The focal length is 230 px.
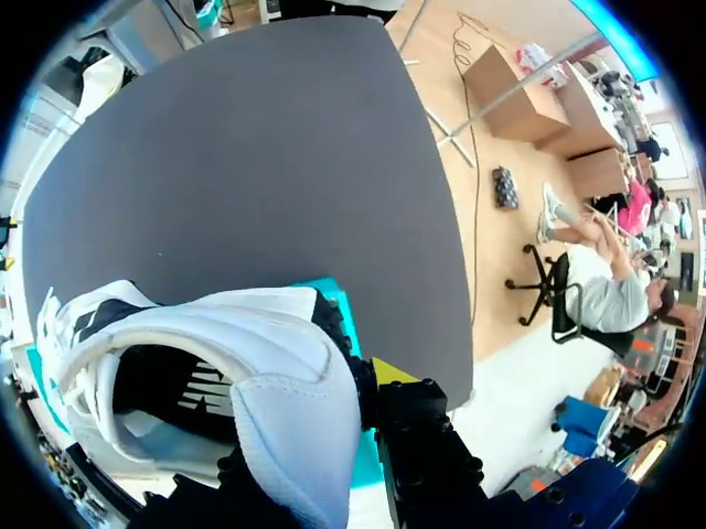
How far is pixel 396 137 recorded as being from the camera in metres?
0.355

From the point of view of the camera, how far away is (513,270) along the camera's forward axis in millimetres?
1263

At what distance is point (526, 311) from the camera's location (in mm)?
1306

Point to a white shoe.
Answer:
(222, 365)

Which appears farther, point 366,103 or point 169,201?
point 366,103

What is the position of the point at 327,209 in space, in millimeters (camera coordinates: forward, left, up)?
(344, 36, 90)

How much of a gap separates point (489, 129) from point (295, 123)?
1.562 m

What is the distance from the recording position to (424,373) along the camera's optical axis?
38.1cm

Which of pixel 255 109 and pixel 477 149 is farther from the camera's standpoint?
pixel 477 149

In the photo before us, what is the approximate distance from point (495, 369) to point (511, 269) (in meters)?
0.697

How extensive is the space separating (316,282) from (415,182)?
0.232 meters

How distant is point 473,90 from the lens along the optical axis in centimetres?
116.3

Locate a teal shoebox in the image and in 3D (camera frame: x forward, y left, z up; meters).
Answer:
(366,456), at (0.288, -0.025, -0.303)

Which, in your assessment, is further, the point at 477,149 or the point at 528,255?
the point at 528,255

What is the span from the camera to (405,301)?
369 mm

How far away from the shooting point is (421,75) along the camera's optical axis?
3.621 ft

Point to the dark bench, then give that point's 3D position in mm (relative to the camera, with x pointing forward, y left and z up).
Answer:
(255, 165), at (323, 152, 165)

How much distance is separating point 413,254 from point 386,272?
5.4 cm

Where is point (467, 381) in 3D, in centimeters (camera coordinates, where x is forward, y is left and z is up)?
(40.2, -24.1, -23.3)

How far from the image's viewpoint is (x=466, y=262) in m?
1.199
